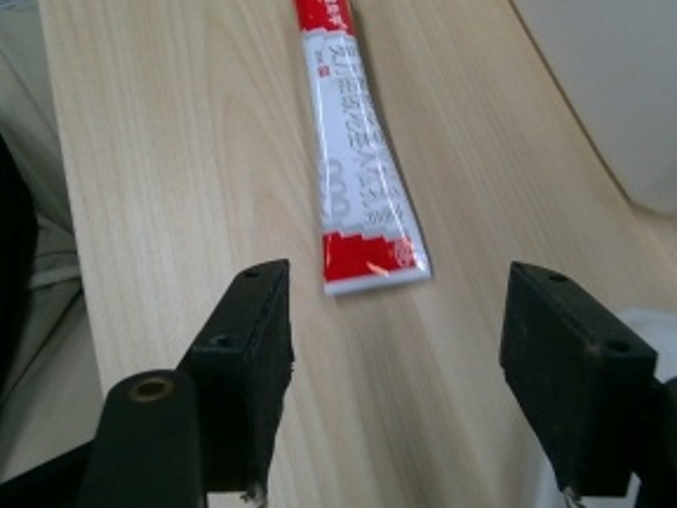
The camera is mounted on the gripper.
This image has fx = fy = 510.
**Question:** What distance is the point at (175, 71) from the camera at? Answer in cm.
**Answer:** 20.4 cm

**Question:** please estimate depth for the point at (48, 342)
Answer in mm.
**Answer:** 275 mm

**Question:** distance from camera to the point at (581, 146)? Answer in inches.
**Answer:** 7.0 in

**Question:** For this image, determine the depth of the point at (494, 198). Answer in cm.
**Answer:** 17.6 cm

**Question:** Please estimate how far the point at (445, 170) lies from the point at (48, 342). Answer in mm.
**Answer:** 229 mm

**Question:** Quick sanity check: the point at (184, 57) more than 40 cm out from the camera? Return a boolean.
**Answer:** False

